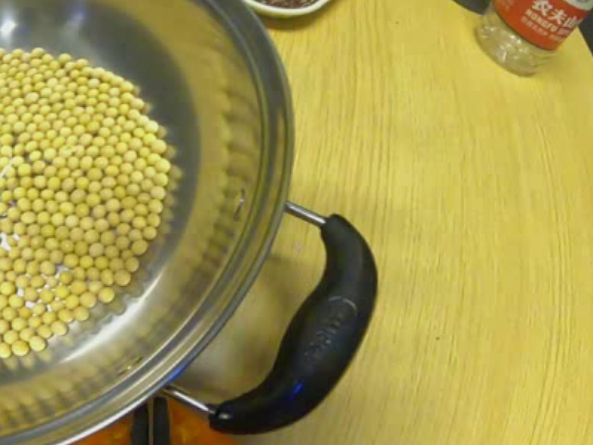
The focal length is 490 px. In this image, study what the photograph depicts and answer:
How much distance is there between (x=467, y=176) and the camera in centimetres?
26.8

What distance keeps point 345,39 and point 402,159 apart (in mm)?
109

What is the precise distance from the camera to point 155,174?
0.612 ft

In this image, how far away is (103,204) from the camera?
0.581ft

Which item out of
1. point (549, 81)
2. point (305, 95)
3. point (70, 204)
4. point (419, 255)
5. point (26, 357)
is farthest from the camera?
point (549, 81)

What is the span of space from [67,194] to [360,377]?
0.502ft

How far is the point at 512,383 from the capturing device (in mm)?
216

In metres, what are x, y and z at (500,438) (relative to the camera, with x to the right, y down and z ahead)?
(0.110, 0.117, 0.201)

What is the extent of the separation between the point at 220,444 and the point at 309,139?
7.13 inches

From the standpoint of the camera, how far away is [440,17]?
13.69 inches

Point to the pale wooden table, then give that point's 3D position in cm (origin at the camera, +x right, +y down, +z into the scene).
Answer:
[477,258], at (9.8, 2.1, 24.3)

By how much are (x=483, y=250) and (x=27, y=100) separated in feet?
0.81

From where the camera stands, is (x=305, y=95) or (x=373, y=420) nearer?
(x=373, y=420)

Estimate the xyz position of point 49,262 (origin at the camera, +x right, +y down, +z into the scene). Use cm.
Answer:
(-9.3, 1.8, 16.3)

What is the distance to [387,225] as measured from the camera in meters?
0.24

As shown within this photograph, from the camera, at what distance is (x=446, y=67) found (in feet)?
1.03

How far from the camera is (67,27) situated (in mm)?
196

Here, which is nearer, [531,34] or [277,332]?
[277,332]
